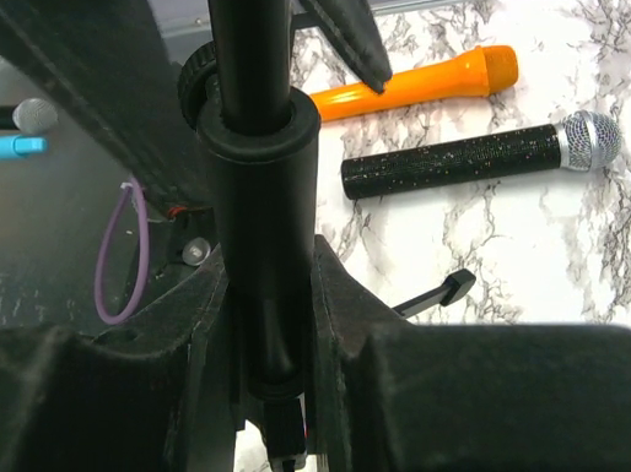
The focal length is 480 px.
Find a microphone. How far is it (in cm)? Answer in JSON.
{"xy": [582, 144], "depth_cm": 38.4}
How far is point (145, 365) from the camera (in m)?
0.044
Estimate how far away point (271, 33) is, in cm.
6.2
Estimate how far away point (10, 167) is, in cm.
65.5
